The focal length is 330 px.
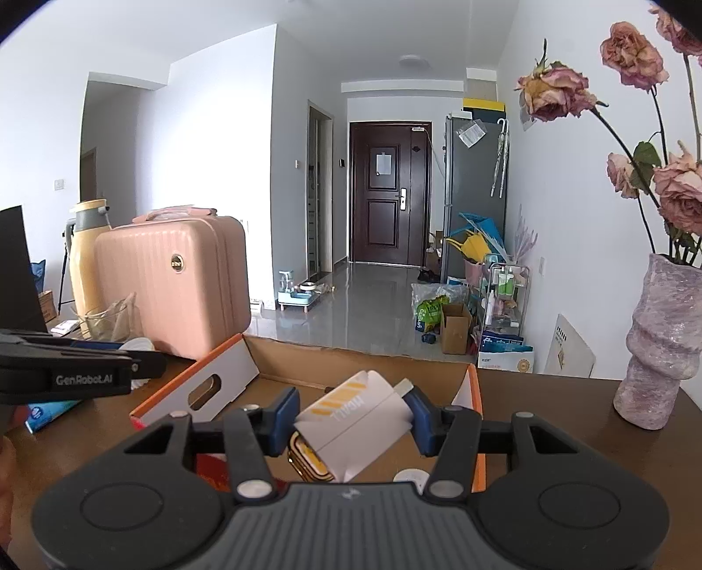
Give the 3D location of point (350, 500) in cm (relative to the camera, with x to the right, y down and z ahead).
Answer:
(0.0, 3.4, 5.3)

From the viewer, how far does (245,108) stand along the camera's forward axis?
92.37 inches

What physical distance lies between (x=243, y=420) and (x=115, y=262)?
1.843ft

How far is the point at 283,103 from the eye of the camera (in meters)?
2.481

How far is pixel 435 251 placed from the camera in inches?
159.01

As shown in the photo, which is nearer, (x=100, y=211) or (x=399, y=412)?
(x=399, y=412)

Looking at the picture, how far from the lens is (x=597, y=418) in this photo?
1.178 ft

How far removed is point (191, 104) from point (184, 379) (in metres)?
3.323

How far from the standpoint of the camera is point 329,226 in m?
4.001

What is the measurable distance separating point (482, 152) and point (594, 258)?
1.950 meters

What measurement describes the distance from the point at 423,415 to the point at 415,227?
4.664 m

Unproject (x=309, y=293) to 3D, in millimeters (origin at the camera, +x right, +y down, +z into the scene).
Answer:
(-398, -215, 3032)

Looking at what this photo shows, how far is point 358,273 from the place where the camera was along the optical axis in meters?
4.324

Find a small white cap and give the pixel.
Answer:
(410, 477)

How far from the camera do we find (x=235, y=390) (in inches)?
16.68

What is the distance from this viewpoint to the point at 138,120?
2.624 meters

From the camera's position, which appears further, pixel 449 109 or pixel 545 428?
pixel 449 109

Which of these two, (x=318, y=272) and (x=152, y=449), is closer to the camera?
(x=152, y=449)
